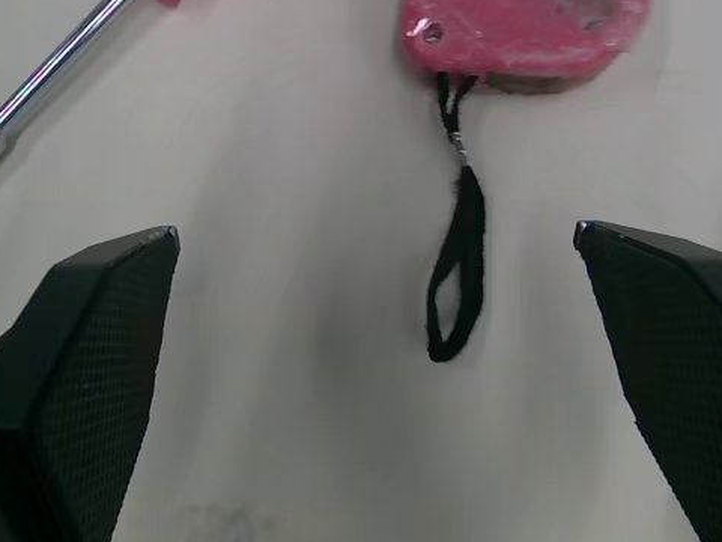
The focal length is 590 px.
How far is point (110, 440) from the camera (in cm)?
7.1
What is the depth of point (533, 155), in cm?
13.9
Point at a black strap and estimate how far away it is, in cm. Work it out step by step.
Location: (462, 252)
Endpoints: (452, 358), (465, 78)
Size in the image = √((465 - 452)² + (358 - 78)²) = 280 px
Actual size ≈ 6.4 cm
Depth = focal length · actual size / size in the image = 590 · 6.4 / 280 = 13.5 cm
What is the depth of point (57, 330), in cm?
6.4
